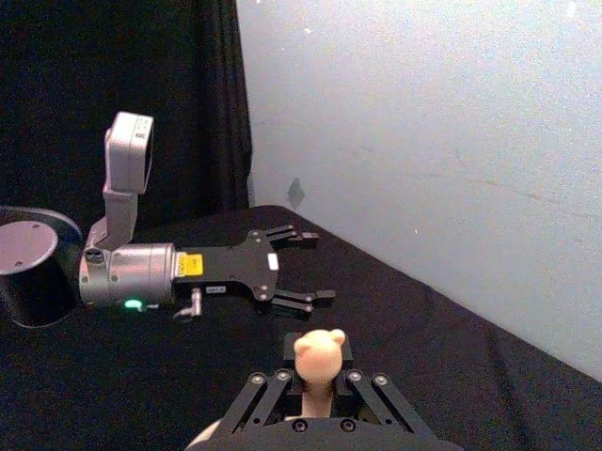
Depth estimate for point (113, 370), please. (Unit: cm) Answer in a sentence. The camera is 41.2cm from point (113, 370).
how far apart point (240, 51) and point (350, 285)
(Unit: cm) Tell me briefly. Looks like 64.6cm.
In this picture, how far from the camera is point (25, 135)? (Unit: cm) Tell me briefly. 78.2cm from the camera.
